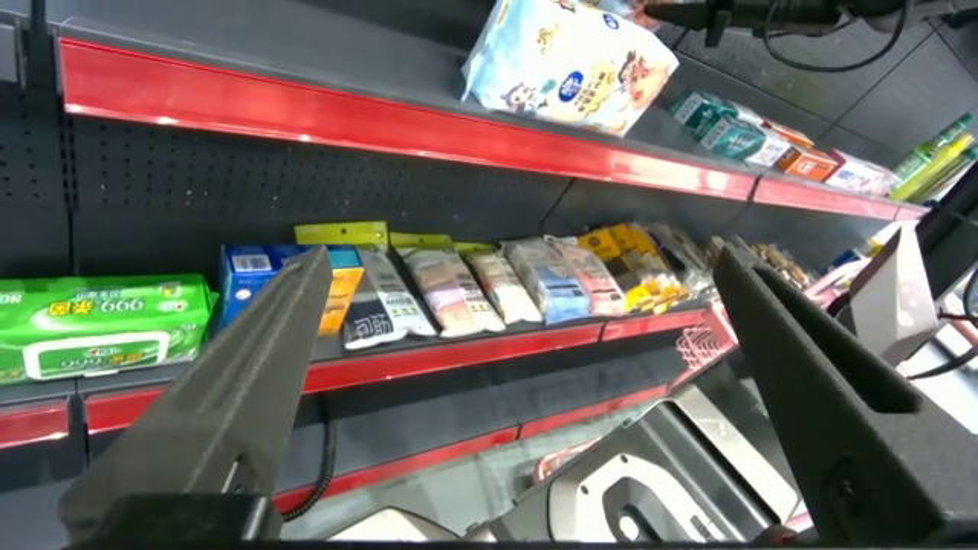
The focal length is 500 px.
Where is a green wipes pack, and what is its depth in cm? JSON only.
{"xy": [86, 326], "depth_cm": 51.5}
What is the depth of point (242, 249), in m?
0.588
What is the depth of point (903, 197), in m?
1.445
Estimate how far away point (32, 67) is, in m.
0.287
